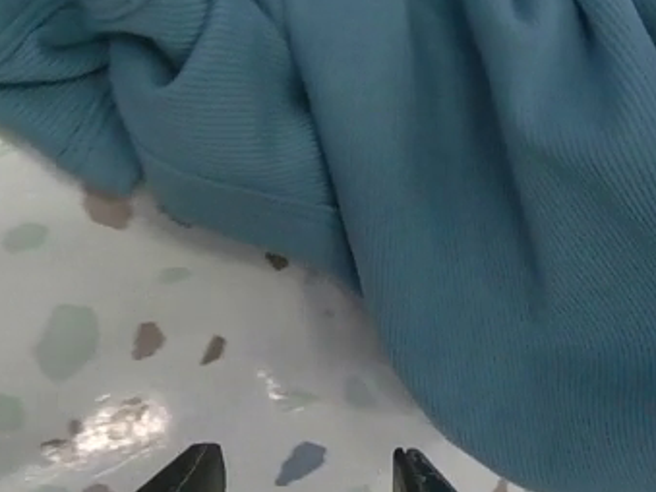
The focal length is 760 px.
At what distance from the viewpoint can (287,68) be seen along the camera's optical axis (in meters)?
0.197

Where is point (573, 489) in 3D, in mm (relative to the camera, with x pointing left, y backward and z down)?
(-64, -187, 63)

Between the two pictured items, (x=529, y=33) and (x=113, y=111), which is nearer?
(x=529, y=33)

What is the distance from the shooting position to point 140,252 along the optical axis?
214 millimetres

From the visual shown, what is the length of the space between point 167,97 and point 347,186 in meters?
0.050

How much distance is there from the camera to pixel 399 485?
0.126 m

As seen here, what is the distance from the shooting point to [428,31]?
199mm

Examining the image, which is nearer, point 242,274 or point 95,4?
point 95,4

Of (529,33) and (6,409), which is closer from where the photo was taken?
(529,33)

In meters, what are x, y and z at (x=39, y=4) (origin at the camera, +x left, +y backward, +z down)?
(0.066, -0.182, -0.055)

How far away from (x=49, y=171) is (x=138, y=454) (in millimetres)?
82

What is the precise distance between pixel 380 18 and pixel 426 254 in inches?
2.38

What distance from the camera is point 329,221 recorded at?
21.1cm

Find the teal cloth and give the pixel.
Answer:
(587,231)

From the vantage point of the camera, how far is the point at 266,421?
23.5cm

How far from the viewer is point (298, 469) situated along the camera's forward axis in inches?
9.48

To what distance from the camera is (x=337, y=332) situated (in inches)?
9.73
